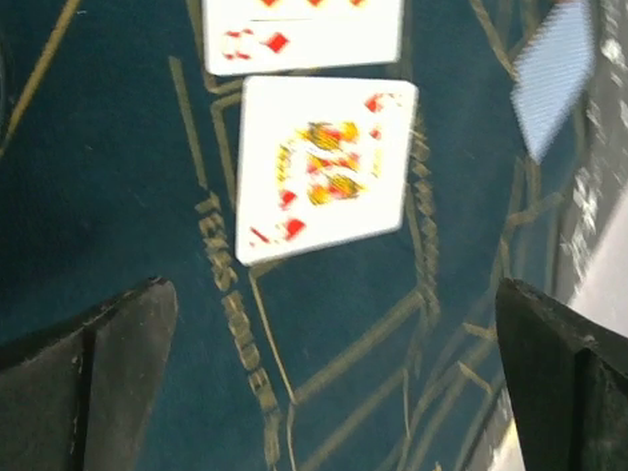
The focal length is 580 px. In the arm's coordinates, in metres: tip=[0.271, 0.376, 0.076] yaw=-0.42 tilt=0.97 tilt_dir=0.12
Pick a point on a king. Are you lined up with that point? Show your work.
King: pixel (326, 167)
Where the gripper would land if lowered straight down: (193, 228)
Error right in the image ≈ 0.059 m
Error up in the image ≈ 0.005 m
Image right, in the arm's axes = (cos(yaw), sin(yaw)) = (cos(-0.42), sin(-0.42)) = (0.913, -0.408)
Image up, in the arm's axes = (-sin(yaw), cos(yaw)) = (0.408, 0.913)
Move = error right × image right + error up × image up = 0.059 × (0.913, -0.408) + 0.005 × (0.408, 0.913) = (0.056, -0.020) m
New position = tip + move = (0.271, 0.376) + (0.056, -0.020) = (0.327, 0.356) m
Length of the move = √(0.056² + (-0.020)²) = 0.059 m
Lined up (within 0.02 m)? 0.059 ≥ 0.02, so no
